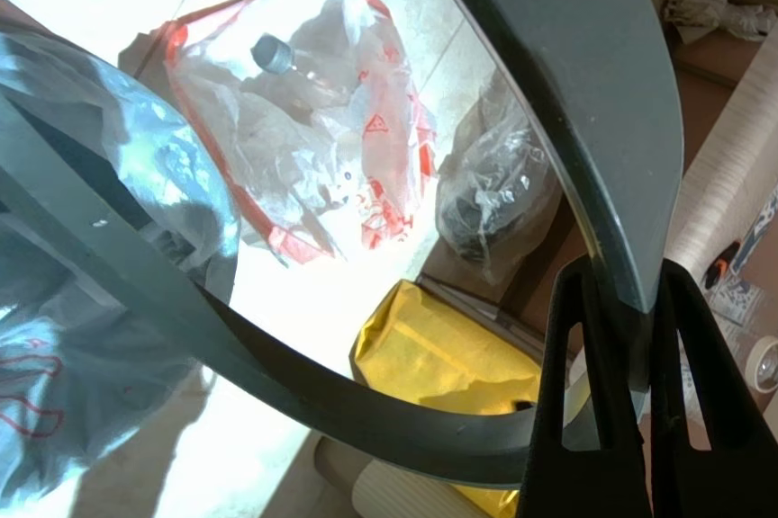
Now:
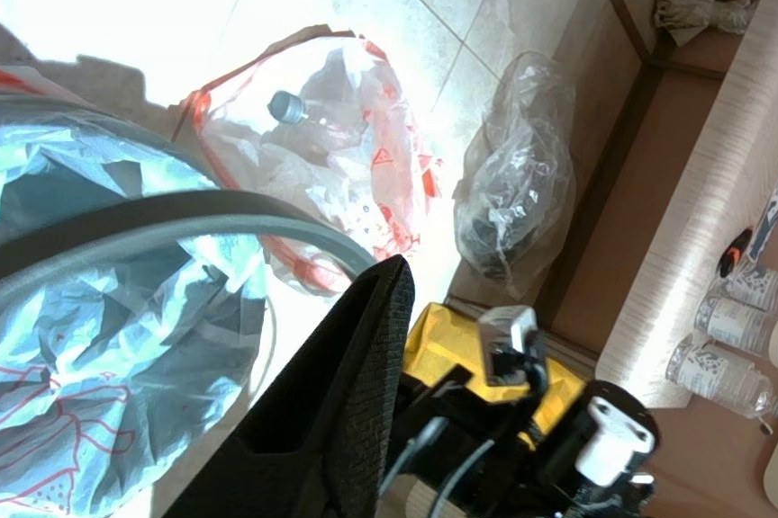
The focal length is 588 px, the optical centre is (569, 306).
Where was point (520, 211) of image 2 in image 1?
[508, 196]
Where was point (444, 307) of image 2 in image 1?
[415, 285]
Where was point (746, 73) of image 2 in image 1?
[759, 84]
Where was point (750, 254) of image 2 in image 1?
[733, 266]
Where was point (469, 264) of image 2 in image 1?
[447, 244]
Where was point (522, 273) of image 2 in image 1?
[501, 259]
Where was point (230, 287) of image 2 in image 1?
[195, 257]
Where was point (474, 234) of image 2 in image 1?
[456, 213]
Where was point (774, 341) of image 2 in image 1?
[752, 360]
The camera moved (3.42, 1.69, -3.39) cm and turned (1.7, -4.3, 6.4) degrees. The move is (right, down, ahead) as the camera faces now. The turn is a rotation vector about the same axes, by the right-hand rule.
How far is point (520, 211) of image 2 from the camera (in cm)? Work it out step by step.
In image 1: (508, 196)
Lens distortion: small
With the camera's turn undone = (508, 196) rotated by (-1.7, 4.3, -6.4) degrees = (542, 219)
Shift in x = 542 - 520 = 22 px
Pixels from centre = 542 - 569 = -27 px
Depth = (focal length * move right - pixels from centre * move ahead) / shift = (588 * 3.42 - (-27) * (-3.39)) / 22 = (2010.96 - 91.53) / 22 = 1919.43 / 22 = 87.2 cm
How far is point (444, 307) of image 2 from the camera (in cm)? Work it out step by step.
In image 1: (415, 285)
Lens distortion: small
With the camera's turn undone = (415, 285) rotated by (-1.7, 4.3, -6.4) degrees = (461, 317)
Shift in x = 461 - 444 = 17 px
Pixels from centre = 461 - 569 = -108 px
Depth = (focal length * move right - pixels from centre * move ahead) / shift = (588 * 3.42 - (-108) * (-3.39)) / 17 = (2010.96 - 366.12) / 17 = 1644.84 / 17 = 96.8 cm
